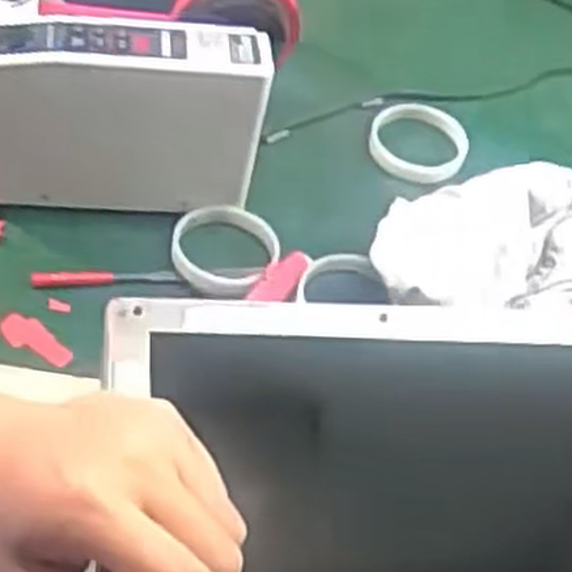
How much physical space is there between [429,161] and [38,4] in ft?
1.167

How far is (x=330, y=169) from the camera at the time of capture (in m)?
0.912

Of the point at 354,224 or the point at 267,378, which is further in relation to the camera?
the point at 354,224

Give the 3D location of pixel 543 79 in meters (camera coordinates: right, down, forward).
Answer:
(0.241, -0.194, 1.022)

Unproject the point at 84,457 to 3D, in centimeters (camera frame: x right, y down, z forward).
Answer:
(-6.0, 5.1, 30.1)

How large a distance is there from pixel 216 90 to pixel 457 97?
1.036 feet

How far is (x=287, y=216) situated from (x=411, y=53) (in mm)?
272

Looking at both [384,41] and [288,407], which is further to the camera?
[384,41]

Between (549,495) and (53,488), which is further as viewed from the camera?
(549,495)

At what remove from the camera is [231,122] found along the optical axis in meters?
0.774

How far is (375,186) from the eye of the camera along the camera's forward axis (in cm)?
90.0

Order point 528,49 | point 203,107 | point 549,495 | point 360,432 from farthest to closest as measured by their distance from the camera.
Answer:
point 528,49
point 203,107
point 549,495
point 360,432

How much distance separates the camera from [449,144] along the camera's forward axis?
36.30 inches

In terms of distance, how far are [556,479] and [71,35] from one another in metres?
0.451

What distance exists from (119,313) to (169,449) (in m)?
0.084

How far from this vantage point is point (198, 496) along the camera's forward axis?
311 mm

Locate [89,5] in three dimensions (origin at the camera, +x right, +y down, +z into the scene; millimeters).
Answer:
(-147, -209, 771)

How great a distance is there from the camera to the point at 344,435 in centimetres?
46.9

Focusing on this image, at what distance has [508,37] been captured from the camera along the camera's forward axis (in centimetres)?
105.1

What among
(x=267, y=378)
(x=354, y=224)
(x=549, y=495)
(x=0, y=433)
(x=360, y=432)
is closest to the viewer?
(x=0, y=433)

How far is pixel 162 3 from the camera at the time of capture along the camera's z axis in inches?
30.99

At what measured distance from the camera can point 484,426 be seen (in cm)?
46.0

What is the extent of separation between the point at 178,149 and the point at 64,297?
14.4 centimetres
